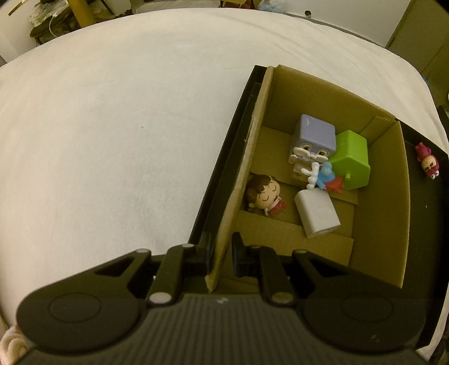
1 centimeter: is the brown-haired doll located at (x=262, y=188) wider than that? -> yes
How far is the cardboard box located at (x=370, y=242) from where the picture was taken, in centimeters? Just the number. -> 15.5
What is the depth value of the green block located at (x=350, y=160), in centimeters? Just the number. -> 17.0
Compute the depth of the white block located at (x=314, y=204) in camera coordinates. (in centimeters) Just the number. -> 17.8
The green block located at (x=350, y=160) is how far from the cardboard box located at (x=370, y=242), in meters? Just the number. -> 0.082
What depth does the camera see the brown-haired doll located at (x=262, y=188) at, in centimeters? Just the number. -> 18.1
